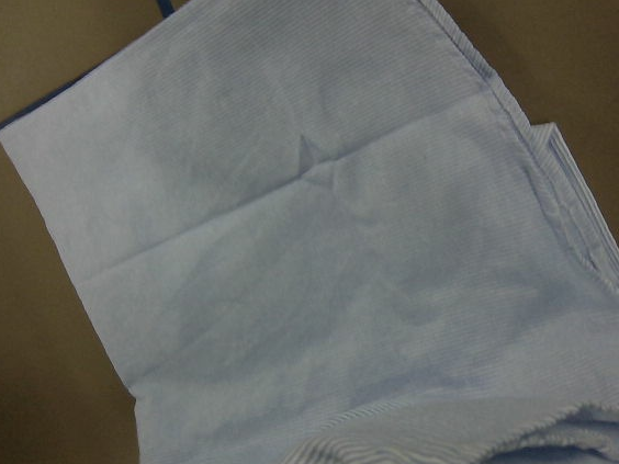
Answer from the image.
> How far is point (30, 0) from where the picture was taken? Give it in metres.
0.386 m
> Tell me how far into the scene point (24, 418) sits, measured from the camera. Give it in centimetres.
45.2 cm
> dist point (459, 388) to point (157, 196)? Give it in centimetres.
24.1 cm
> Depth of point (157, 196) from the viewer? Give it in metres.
0.365 m
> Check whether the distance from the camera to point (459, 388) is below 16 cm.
no
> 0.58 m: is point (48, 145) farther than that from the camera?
no
